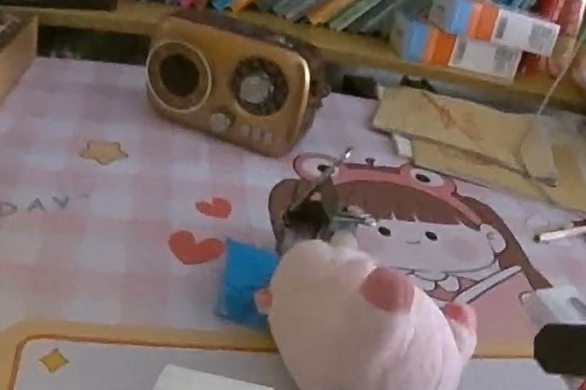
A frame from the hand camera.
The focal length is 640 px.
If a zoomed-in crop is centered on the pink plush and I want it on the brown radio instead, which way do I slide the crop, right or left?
left
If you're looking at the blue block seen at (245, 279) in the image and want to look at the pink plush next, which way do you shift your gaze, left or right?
right
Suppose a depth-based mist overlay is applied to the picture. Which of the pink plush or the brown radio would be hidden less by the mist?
the pink plush
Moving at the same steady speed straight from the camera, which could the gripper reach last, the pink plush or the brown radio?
the brown radio
